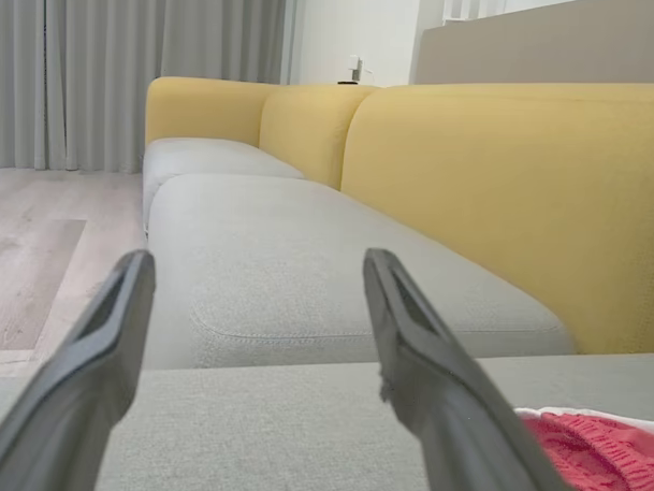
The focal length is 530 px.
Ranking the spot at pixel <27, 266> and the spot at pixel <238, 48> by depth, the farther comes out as the spot at pixel <238, 48>.
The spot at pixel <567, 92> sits 0.95 m from the camera.
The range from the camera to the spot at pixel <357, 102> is 1.73 m.
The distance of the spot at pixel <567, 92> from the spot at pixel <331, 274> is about 0.54 m.
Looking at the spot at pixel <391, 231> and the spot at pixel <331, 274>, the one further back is the spot at pixel <391, 231>.
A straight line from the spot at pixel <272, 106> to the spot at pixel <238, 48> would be 1.20 m long.
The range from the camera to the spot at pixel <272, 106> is 2.59 m.
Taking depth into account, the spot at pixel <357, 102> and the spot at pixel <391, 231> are 0.79 m apart.
